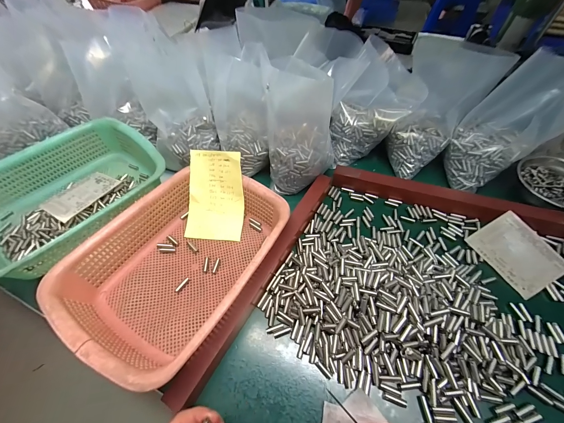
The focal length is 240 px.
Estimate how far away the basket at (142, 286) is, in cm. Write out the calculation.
Opposite edges: (246, 176), (86, 364)
Real span: about 36.8 cm
Span in pixels = sqrt((246 - 86)^2 + (364 - 176)^2) = 247 px
Distance from the camera = focal length * real span / span in pixels = 240 * 36.8 / 247 = 35.8 cm
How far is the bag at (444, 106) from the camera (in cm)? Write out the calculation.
Opposite edges: (502, 50), (397, 176)
Real span: about 29.9 cm
Span in pixels = sqrt((502 - 397)^2 + (176 - 50)^2) = 164 px
Distance from the camera = focal length * real span / span in pixels = 240 * 29.9 / 164 = 43.8 cm
